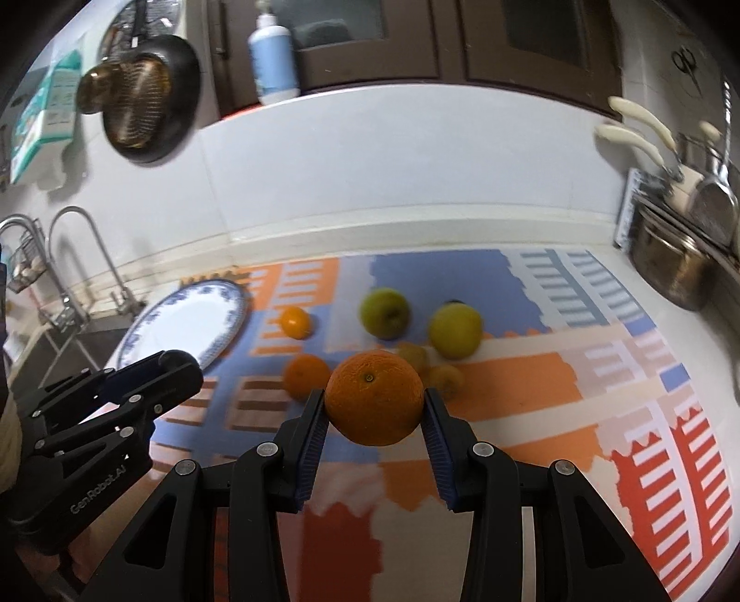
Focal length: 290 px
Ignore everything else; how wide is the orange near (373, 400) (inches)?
To grasp the orange near (373, 400), the gripper must open about 1.4 in.
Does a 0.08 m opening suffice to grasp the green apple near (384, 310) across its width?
Yep
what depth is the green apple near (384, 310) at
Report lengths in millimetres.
The distance from the camera to the green apple near (384, 310) is 256 mm.
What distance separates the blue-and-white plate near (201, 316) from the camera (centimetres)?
The distance from the camera to the blue-and-white plate near (201, 316) is 33.7 cm.
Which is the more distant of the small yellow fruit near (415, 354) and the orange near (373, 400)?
In terms of distance to the camera, between the small yellow fruit near (415, 354) and the orange near (373, 400) the larger belongs to the small yellow fruit.
